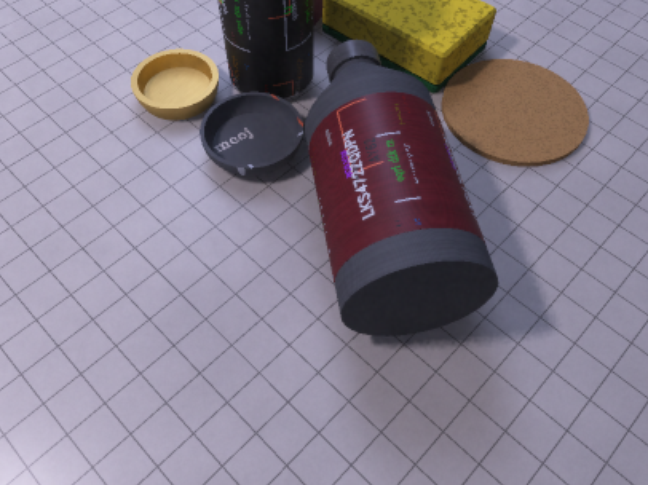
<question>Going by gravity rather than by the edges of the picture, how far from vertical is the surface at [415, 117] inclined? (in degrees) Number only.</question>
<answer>67</answer>
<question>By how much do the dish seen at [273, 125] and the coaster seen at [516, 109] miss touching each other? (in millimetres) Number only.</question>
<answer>87</answer>
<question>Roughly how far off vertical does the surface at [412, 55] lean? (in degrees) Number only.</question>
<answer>0</answer>
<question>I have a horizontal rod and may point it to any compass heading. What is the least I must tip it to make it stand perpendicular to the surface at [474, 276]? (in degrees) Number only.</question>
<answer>0</answer>
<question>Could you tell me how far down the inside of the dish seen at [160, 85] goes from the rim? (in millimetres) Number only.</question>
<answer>9</answer>
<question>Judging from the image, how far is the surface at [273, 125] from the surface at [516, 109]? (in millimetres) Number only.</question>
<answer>146</answer>
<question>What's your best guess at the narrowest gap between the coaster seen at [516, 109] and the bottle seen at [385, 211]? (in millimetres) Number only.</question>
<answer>33</answer>
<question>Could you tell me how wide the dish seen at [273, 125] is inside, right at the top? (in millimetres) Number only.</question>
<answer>53</answer>
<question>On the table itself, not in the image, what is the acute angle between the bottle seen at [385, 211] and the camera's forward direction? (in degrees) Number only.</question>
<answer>10</answer>
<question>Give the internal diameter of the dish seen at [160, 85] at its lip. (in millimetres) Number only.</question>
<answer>45</answer>
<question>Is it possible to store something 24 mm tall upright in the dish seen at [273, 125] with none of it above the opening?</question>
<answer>Nope.</answer>
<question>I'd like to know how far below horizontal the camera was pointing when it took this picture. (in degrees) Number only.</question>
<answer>57</answer>
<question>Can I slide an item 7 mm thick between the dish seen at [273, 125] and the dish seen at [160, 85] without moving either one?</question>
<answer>Yep.</answer>
